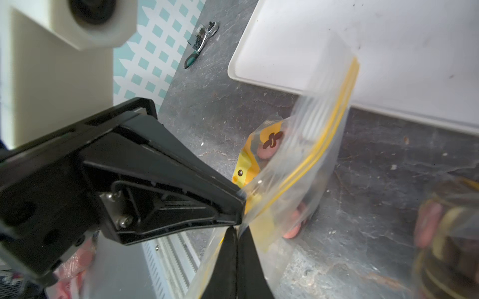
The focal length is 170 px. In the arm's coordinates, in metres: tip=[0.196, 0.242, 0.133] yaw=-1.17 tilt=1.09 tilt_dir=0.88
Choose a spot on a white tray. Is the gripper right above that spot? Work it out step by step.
White tray: at (413, 40)
Where the gripper would land: (312, 235)
Offset right in the picture: about 0.128 m
Offset up in the picture: about 0.161 m
Picture right, in the arm's axes = (cos(yaw), sin(yaw)) = (cos(-1.17), sin(-1.17)) = (0.390, -0.921)
Picture up, in the arm's axes = (-sin(yaw), cos(yaw)) = (0.921, 0.390)
Move = offset right * picture right + offset up * picture up = 0.128 * (0.390, -0.921) + 0.161 * (0.921, 0.390) = (0.198, -0.055) m
Goal = tip + move = (0.196, 0.242) + (0.198, -0.055) = (0.394, 0.187) m
Length of the move = sqrt(0.198^2 + (-0.055)^2) = 0.205 m
Lined up (within 0.02 m)? 0.205 >= 0.02, so no
